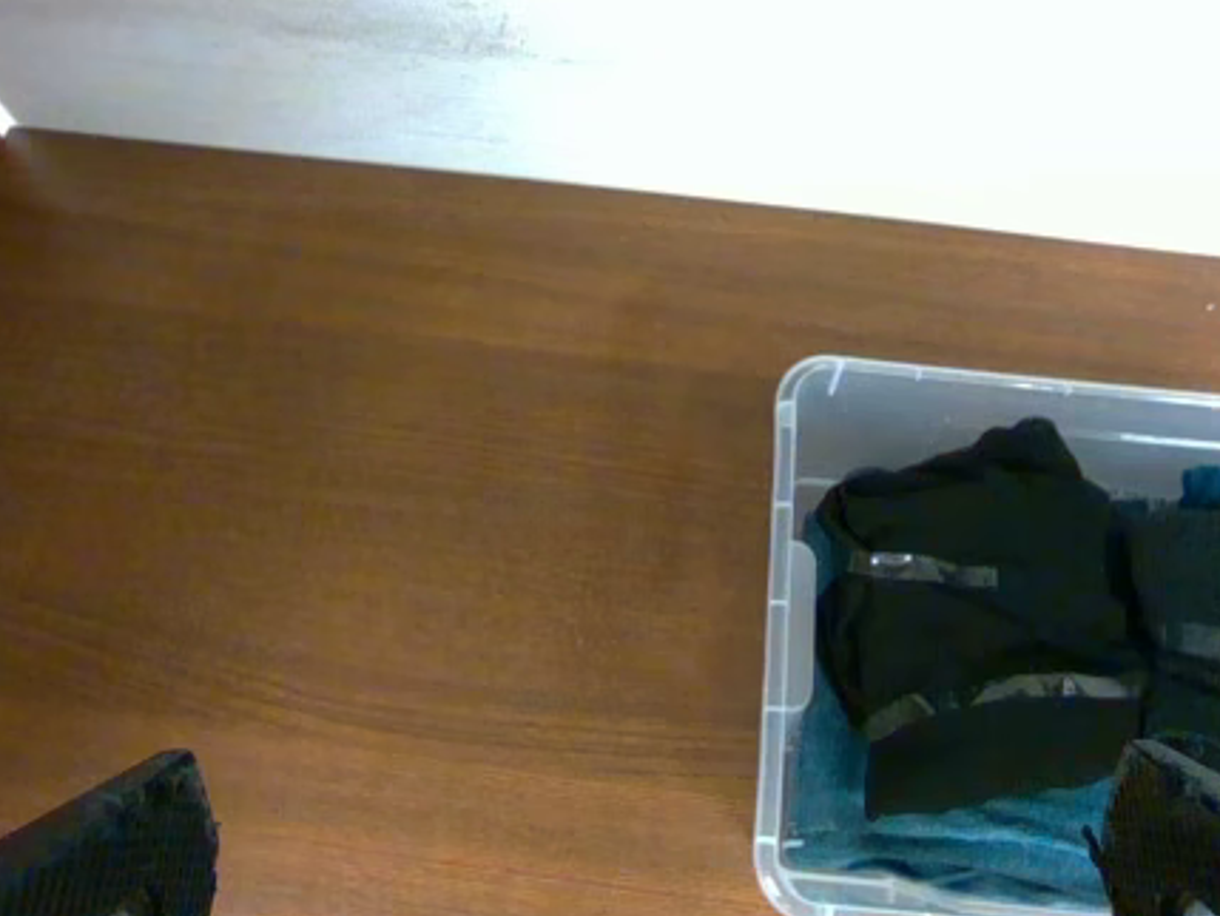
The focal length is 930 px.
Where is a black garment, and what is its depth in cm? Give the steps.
Position in the image: (979, 655)
Edge pixels: (938, 459), (1008, 796)
Size in pixels = sqrt((1008 - 938)^2 + (796 - 459)^2) = 344 px
Real size: about 17.0 cm
Distance = focal length * real size / size in pixels = 930 * 17.0 / 344 = 46.0 cm
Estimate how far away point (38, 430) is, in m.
0.617
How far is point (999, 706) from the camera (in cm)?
43.1
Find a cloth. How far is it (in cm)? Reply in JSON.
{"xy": [1218, 487], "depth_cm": 51.4}
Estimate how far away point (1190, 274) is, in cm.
68.7
